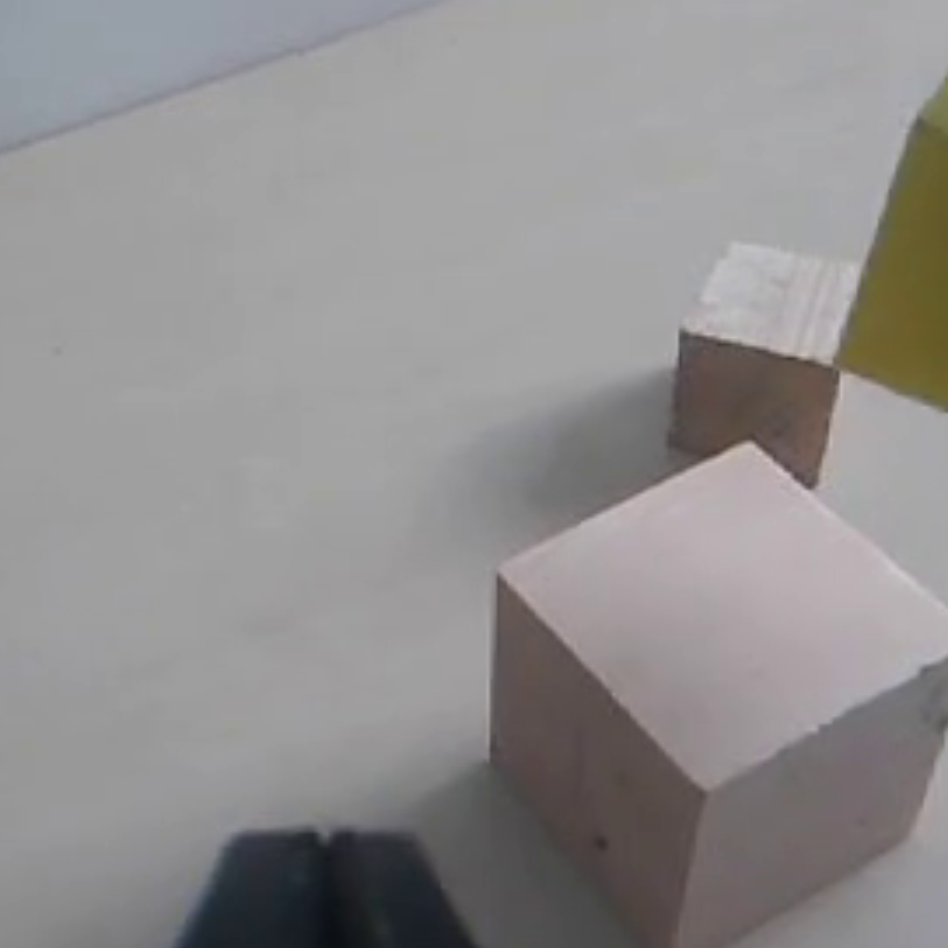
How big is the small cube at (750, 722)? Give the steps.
True size: about 11.4 cm
Opposite edges: (585, 522), (867, 862)
Size in pixels = sqrt((867 - 585)^2 + (862 - 522)^2) = 442 px
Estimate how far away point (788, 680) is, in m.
0.388
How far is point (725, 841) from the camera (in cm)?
39.0
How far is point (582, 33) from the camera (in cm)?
73.9
